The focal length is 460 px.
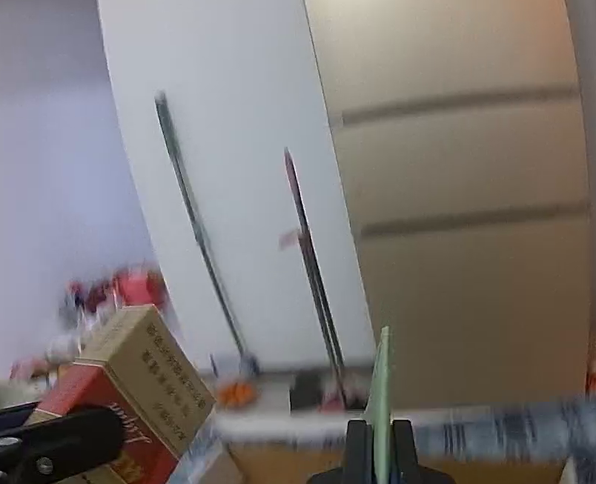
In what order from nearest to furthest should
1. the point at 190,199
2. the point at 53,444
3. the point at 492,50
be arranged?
the point at 53,444 < the point at 492,50 < the point at 190,199

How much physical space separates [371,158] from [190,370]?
805 millimetres

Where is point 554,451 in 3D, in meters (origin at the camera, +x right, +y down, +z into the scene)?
(0.185, 0.150, 0.267)

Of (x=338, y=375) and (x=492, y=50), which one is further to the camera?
(x=338, y=375)

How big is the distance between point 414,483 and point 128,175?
3.643 metres

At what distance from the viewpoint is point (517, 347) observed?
951 mm

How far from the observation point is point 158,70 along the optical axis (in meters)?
1.562

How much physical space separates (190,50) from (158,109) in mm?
247

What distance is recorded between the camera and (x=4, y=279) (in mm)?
2424

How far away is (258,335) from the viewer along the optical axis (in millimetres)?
1801

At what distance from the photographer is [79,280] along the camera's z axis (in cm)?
294.6

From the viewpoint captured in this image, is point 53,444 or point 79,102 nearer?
point 53,444

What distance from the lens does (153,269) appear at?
325.0 cm

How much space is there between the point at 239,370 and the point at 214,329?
0.663 ft

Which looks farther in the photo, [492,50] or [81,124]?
[81,124]

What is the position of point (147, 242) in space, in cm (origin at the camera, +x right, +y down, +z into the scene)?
(-121.0, -2.9, 354.2)

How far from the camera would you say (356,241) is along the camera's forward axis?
100.1cm

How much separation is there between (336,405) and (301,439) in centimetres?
113.7

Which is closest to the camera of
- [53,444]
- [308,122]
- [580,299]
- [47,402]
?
[53,444]

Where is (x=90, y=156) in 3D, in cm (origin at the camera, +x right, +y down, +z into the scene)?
(-154.4, -67.4, 309.7)

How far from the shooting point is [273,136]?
151.9 cm

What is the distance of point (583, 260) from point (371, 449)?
3.126 ft

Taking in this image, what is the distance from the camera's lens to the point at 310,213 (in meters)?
1.563
